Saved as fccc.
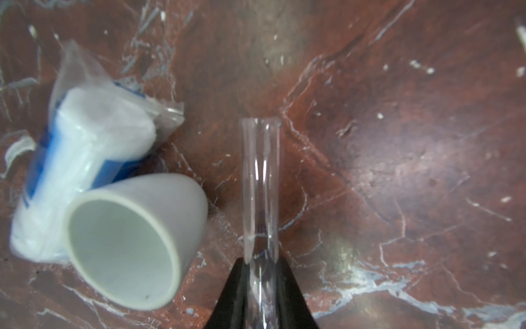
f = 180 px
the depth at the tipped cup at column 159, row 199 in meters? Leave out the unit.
0.063
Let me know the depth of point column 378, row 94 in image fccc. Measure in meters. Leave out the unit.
0.067
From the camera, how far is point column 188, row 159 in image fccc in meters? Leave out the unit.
0.089
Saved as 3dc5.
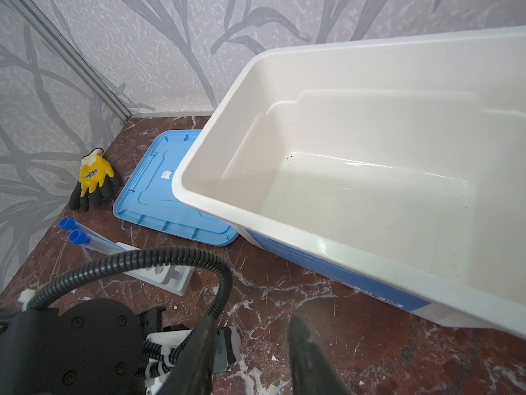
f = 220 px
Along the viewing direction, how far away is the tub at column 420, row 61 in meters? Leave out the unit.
0.245
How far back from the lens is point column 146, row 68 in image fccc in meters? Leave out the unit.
0.080
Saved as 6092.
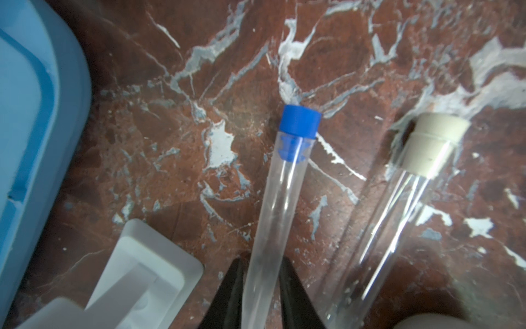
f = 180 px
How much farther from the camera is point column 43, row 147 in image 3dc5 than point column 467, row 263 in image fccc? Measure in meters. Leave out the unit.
0.508
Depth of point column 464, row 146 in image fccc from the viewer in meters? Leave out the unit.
0.067
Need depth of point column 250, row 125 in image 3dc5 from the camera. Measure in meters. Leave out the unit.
0.327
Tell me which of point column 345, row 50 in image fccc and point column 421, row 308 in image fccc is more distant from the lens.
point column 421, row 308 in image fccc
